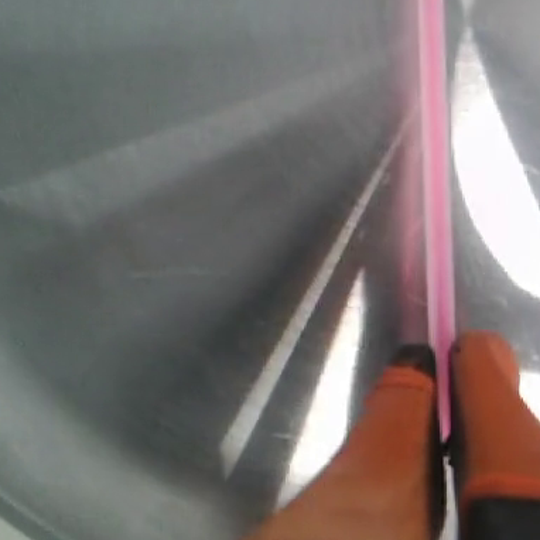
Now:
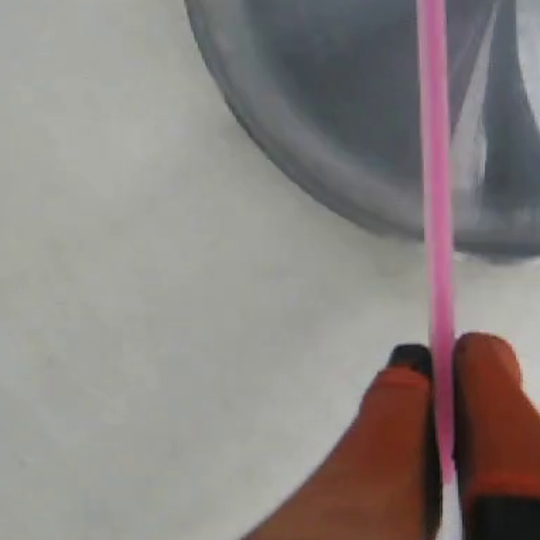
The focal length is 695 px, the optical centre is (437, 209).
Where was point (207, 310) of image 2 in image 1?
out of view
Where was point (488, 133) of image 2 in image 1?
hidden
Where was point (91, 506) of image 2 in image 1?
out of view
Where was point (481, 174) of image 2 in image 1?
hidden
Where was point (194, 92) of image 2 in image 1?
out of view
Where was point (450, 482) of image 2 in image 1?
moved
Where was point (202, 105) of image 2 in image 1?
out of view
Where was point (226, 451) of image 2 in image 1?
out of view
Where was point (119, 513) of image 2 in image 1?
out of view
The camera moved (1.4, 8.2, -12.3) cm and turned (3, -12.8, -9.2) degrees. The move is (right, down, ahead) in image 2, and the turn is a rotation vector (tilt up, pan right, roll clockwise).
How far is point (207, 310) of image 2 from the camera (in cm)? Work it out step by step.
Same point in image 1: out of view, so can't triangulate
Depth by eye ≈ 28.1 cm
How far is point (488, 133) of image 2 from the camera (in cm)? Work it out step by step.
Same point in image 1: hidden, so can't triangulate
Depth by eye ≈ 27.8 cm
